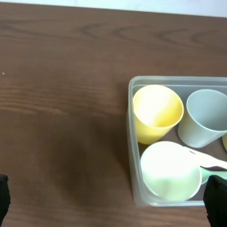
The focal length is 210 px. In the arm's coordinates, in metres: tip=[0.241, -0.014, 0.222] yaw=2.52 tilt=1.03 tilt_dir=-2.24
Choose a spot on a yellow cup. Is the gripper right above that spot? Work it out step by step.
Yellow cup: pixel (156, 112)
Going straight down, the gripper lands at: (90, 224)
Offset right in the picture ≈ 0.107 m
Offset up in the picture ≈ 0.175 m
Picture right, in the arm's axes = (cos(yaw), sin(yaw)) = (cos(2.52), sin(2.52)) = (-0.813, 0.582)
Picture up, in the arm's axes = (-sin(yaw), cos(yaw)) = (-0.582, -0.813)
Move = offset right × picture right + offset up × picture up = 0.107 × (-0.813, 0.582) + 0.175 × (-0.582, -0.813) = (-0.189, -0.080) m
New position = tip + move = (0.241, -0.014) + (-0.189, -0.080) = (0.052, -0.094) m
Length of the move = √((-0.189)² + (-0.080)²) = 0.205 m
Lined up (within 0.02 m)? 0.205 ≥ 0.02, so no
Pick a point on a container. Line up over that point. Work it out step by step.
Container: pixel (133, 126)
Going straight down, the gripper lands at: (90, 224)
Offset right in the picture ≈ 0.048 m
Offset up in the picture ≈ 0.106 m
Picture right, in the arm's axes = (cos(yaw), sin(yaw)) = (cos(2.52), sin(2.52)) = (-0.813, 0.582)
Picture up, in the arm's axes = (-sin(yaw), cos(yaw)) = (-0.582, -0.813)
Move = offset right × picture right + offset up × picture up = 0.048 × (-0.813, 0.582) + 0.106 × (-0.582, -0.813) = (-0.101, -0.058) m
New position = tip + move = (0.241, -0.014) + (-0.101, -0.058) = (0.140, -0.072) m
Length of the move = √((-0.101)² + (-0.058)²) = 0.116 m
Lined up already (within 0.02 m)? 0.116 ≥ 0.02, so no
